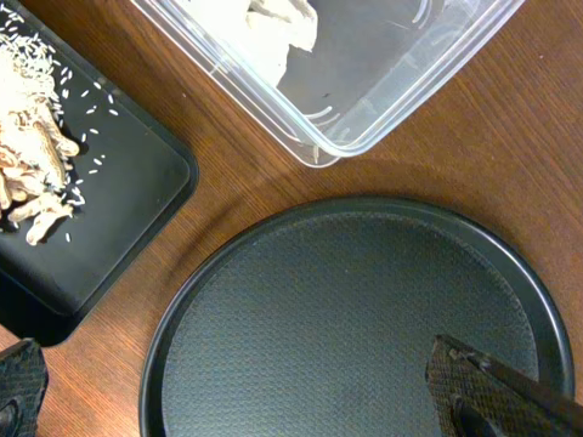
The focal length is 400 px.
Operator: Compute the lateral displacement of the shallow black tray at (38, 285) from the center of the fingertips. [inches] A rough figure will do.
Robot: left 7 in
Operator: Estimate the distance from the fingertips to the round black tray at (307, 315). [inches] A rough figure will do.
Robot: 10 in
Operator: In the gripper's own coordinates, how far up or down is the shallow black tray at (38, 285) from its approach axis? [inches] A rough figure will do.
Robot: down 5 in
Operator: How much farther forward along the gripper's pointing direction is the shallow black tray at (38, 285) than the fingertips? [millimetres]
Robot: 194 mm
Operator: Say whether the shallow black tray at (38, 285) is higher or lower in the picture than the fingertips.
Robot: higher
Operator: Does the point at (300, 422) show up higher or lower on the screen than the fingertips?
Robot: lower
